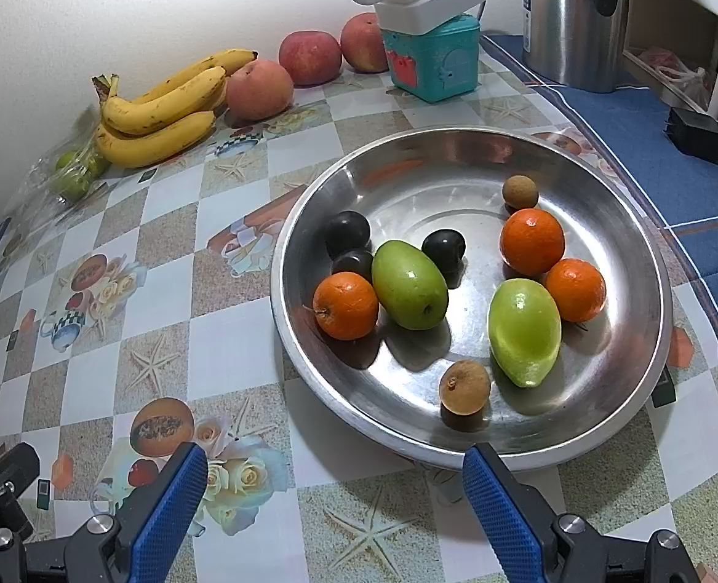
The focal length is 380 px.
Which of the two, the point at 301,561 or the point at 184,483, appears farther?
the point at 301,561

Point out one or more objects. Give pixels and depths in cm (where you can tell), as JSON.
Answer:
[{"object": "white power strip", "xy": [434, 6]}, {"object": "steel kettle", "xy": [574, 4]}, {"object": "steel bowl", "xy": [636, 355], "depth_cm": 15.9}]

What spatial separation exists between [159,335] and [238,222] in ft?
0.347

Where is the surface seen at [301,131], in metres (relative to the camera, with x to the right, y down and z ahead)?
(-0.052, -0.156, 0.340)

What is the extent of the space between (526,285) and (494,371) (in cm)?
4.9

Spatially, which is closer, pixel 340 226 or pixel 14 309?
pixel 340 226

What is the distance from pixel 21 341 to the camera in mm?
277

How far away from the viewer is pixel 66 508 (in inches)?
6.87

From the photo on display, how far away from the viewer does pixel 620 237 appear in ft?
0.656

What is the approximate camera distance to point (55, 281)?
311 mm

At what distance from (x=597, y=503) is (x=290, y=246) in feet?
0.729

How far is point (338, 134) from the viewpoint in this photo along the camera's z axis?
1.066 ft

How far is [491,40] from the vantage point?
424mm

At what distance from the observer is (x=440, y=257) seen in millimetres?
215

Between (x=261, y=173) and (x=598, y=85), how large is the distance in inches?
15.40

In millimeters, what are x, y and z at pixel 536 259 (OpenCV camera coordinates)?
(100, -20, 196)

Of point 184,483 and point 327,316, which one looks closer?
point 184,483

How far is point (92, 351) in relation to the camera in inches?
9.74
